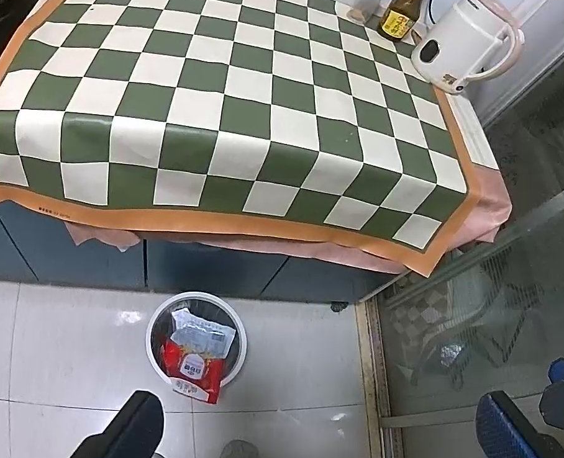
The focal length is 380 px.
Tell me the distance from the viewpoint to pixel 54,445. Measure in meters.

0.84 m

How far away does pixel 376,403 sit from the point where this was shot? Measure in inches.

47 in

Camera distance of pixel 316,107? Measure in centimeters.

61 cm

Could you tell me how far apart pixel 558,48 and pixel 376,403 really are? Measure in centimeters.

124 cm

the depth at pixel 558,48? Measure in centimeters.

65 cm

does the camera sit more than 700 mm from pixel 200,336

yes

